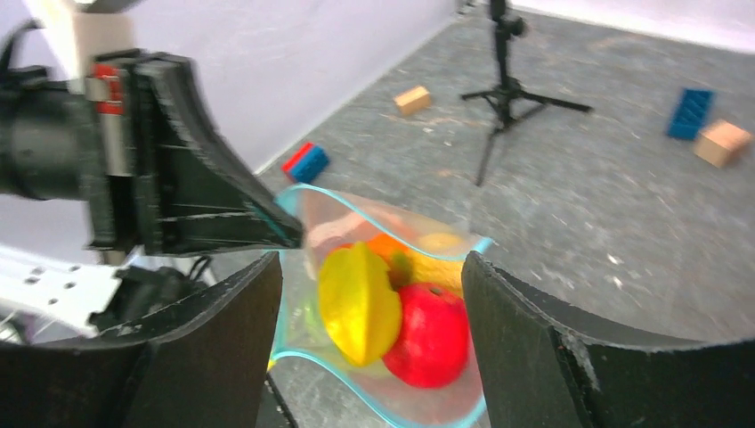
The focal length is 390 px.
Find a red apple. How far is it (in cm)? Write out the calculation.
Position in the image: (426, 358)
Endpoints: (418, 387), (442, 288)
Size in pixels = √((442 - 418)² + (387 - 288)²) = 102 px
Real size ≈ 7.3 cm
Distance = focal length × real size / size in pixels = 390 × 7.3 / 102 = 27.9 cm
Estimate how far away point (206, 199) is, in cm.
21.0
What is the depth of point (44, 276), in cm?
36.0
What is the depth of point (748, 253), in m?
0.354
